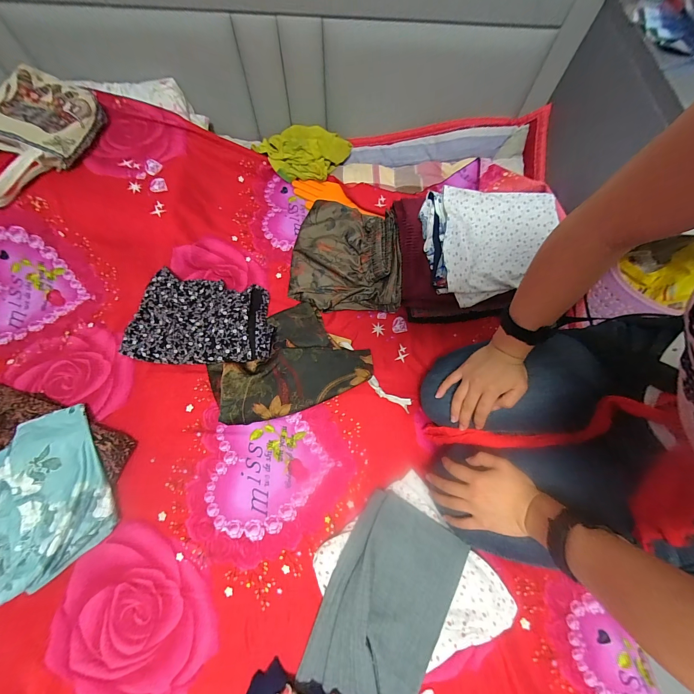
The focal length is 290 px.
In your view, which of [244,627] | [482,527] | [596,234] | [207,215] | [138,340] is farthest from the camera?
[207,215]

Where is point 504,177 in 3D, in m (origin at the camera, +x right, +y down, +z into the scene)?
(0.387, -0.416, 0.720)

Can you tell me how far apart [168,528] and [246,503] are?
13.0 cm

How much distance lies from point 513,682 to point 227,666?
16.36 inches

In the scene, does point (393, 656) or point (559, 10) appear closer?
point (393, 656)

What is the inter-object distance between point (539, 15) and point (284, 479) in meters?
1.056

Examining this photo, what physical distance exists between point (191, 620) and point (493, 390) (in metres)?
0.571

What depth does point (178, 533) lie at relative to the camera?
483 millimetres

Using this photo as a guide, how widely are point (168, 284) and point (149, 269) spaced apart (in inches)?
2.92

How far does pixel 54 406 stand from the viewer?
1.753 ft

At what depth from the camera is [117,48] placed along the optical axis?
60.7 cm

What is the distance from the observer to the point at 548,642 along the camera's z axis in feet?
1.461

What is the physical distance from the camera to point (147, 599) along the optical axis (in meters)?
0.449

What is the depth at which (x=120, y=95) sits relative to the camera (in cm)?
65.9

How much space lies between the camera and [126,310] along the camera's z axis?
624 mm

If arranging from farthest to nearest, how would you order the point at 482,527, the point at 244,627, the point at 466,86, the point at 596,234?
the point at 466,86, the point at 244,627, the point at 482,527, the point at 596,234

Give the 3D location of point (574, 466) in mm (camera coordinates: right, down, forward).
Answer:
(313, 164, 404)

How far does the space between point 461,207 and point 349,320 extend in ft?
1.094

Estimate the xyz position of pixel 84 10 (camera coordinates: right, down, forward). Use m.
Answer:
(-0.490, -0.629, 0.548)

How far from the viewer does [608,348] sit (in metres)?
0.437

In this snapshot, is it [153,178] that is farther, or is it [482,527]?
[153,178]

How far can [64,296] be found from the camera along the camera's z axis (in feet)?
2.032
